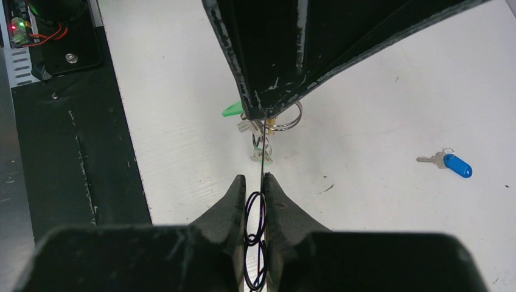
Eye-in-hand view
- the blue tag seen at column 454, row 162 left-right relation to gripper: right
